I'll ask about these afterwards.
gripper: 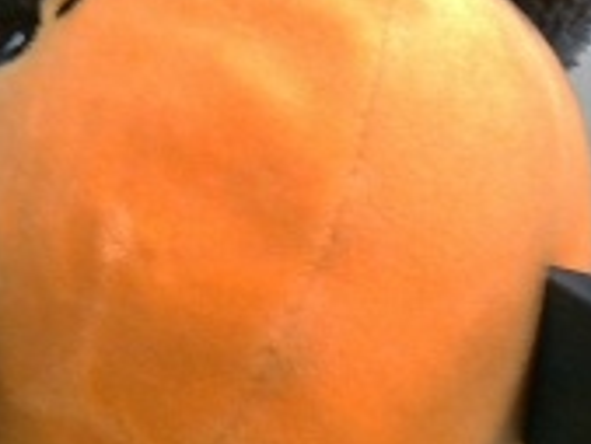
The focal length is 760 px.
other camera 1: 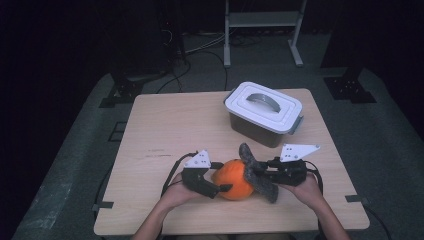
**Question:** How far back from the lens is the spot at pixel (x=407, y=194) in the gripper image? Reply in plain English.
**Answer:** The estimated depth of the spot at pixel (x=407, y=194) in the gripper image from the camera is 80 mm.

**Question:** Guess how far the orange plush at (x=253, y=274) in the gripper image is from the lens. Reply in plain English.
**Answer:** Looking through the camera, the orange plush at (x=253, y=274) in the gripper image is about 75 mm away.

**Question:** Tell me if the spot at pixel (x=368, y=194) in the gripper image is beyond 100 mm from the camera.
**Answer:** nope

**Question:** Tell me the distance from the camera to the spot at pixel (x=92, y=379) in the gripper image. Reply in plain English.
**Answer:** The camera's distance to the spot at pixel (x=92, y=379) in the gripper image comes out to 74 mm.

